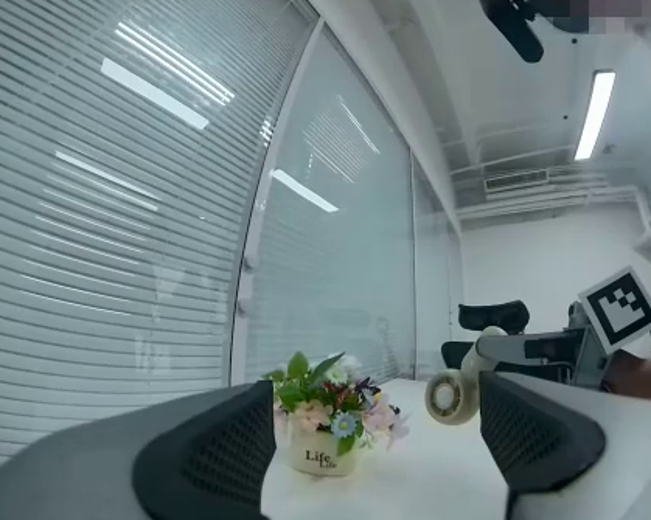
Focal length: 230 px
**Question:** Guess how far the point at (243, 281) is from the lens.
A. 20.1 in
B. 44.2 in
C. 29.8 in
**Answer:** A

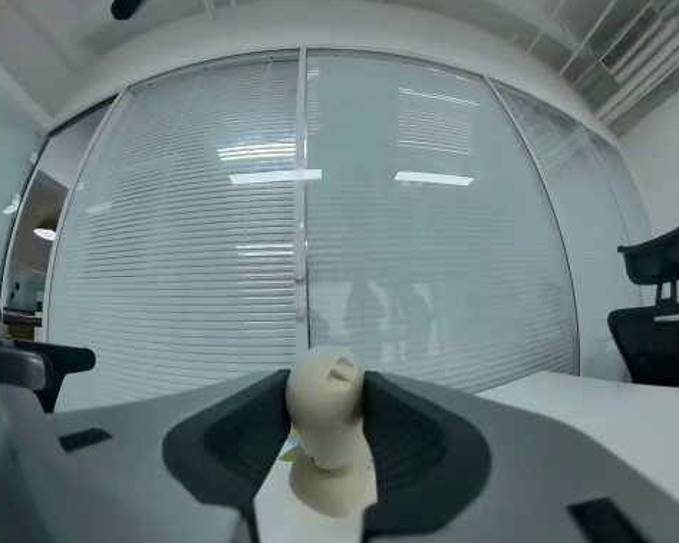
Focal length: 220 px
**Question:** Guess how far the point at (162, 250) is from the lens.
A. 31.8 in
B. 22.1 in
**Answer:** B

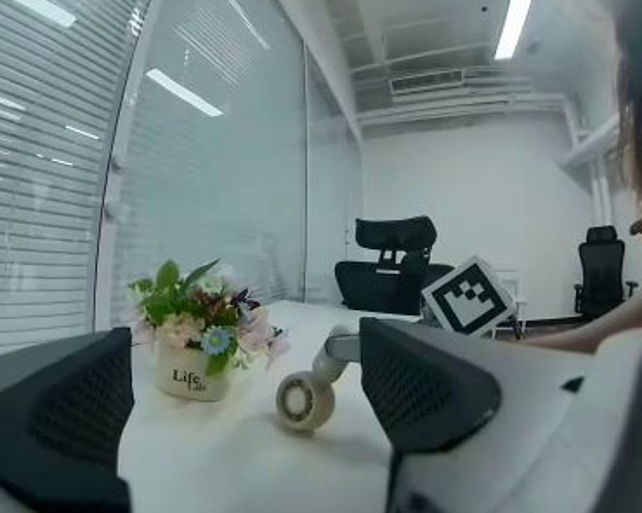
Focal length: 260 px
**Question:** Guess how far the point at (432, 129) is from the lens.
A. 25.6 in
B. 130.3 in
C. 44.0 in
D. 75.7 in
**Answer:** B

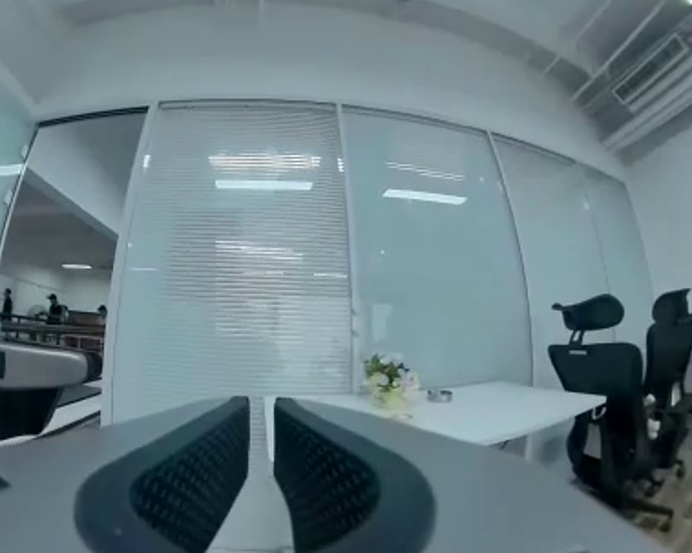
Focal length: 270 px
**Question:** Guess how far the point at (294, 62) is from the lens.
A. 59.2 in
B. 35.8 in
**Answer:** A

